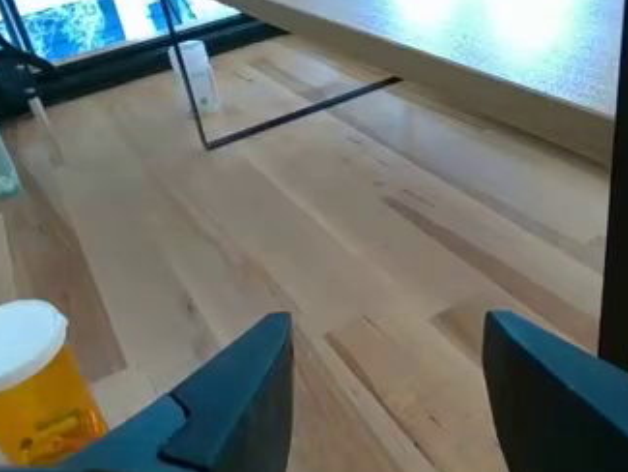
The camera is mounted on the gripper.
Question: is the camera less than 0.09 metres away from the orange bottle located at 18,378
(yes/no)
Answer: No

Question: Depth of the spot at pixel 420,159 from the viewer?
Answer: 0.44 metres

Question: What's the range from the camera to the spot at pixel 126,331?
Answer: 0.34 metres

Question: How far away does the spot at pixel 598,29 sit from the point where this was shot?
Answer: 0.18 metres

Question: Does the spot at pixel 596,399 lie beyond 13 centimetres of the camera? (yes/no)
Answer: No

